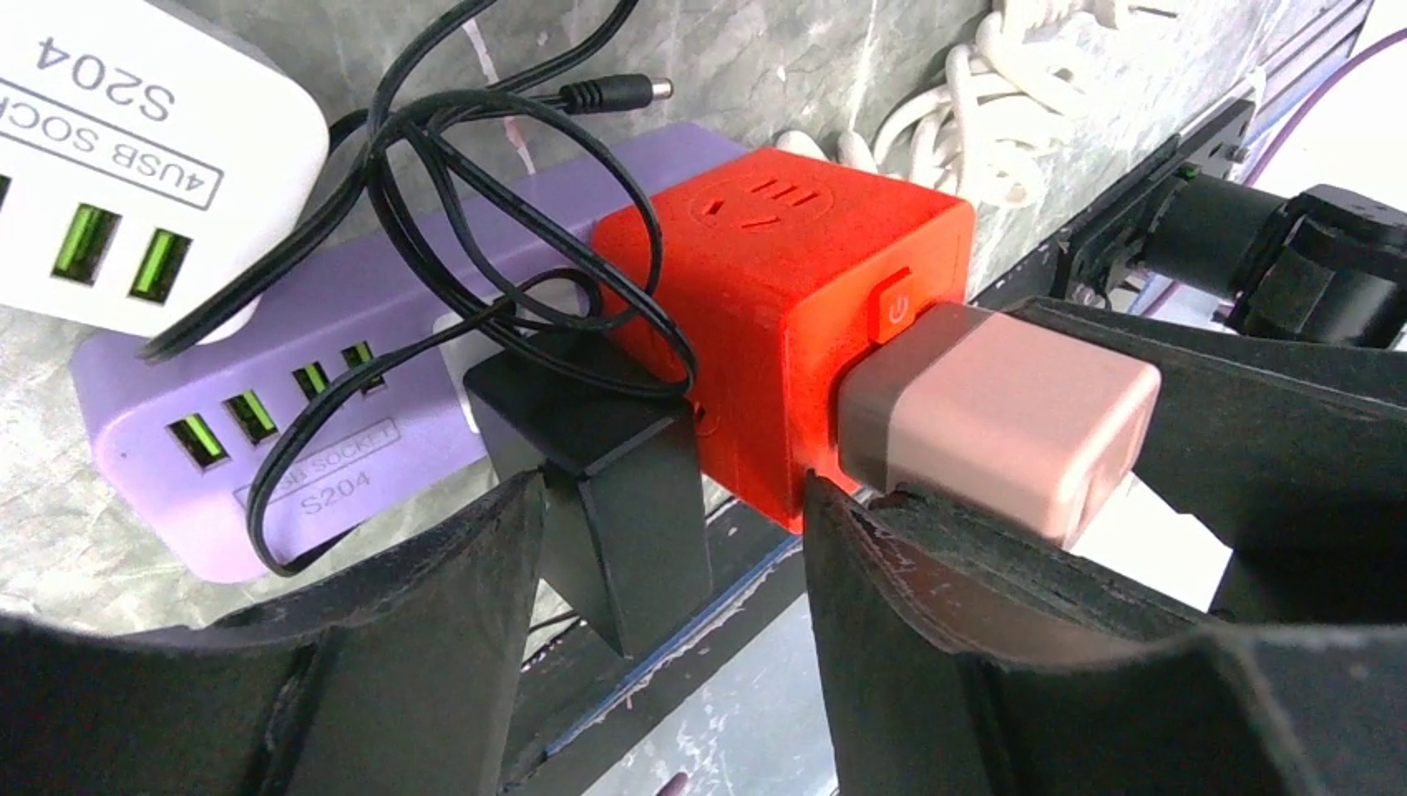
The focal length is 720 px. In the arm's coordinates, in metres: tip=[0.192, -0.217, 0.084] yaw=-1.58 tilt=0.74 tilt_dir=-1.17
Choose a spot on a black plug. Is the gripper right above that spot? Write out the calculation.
Black plug: at (606, 481)
Where the gripper would land: (671, 485)
Error right in the image ≈ -0.015 m
Error up in the image ≈ 0.011 m
Image right, in the arm's axes = (cos(yaw), sin(yaw)) = (cos(-1.58), sin(-1.58)) = (-0.009, -1.000)
Image up, in the arm's axes = (-sin(yaw), cos(yaw)) = (1.000, -0.009)
Move = error right × image right + error up × image up = -0.015 × (-0.009, -1.000) + 0.011 × (1.000, -0.009) = (0.011, 0.015) m
Goal = tip + move = (0.192, -0.217) + (0.011, 0.015) = (0.203, -0.202) m
Length of the move = √(0.011² + 0.015²) = 0.019 m
Lined up (within 0.02 m)? 0.019 < 0.02, so yes
